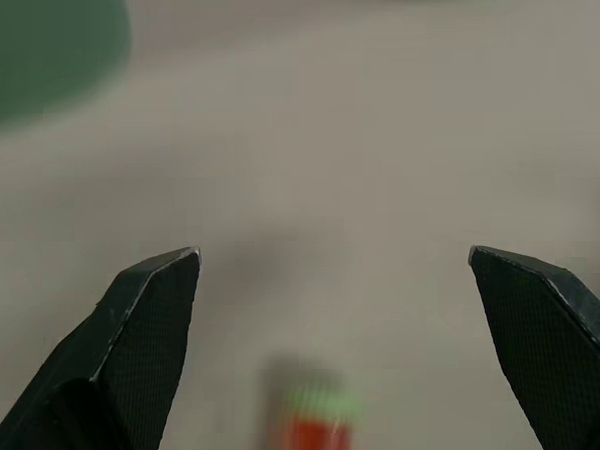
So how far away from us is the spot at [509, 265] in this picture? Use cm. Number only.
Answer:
8.3
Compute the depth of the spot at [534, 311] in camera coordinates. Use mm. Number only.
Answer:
75
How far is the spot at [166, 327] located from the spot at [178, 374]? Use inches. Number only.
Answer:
0.5
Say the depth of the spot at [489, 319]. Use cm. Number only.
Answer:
9.3
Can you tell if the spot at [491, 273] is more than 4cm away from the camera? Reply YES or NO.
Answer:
YES
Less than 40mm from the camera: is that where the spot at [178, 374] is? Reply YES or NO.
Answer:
NO
